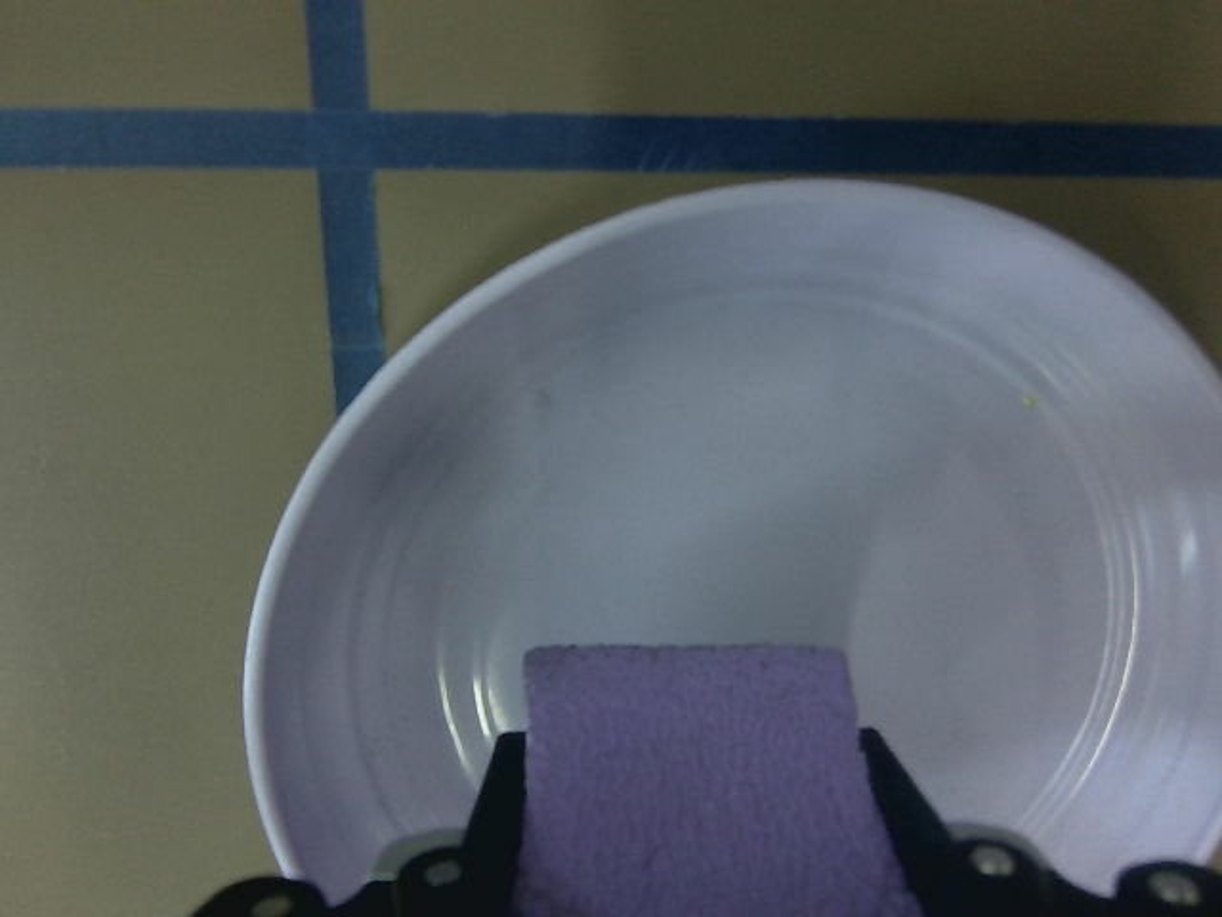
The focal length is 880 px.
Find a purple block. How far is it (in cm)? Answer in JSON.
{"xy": [697, 778], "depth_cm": 12.1}
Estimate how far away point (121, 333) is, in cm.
16.6
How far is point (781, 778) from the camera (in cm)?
12.1
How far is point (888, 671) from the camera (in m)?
0.193
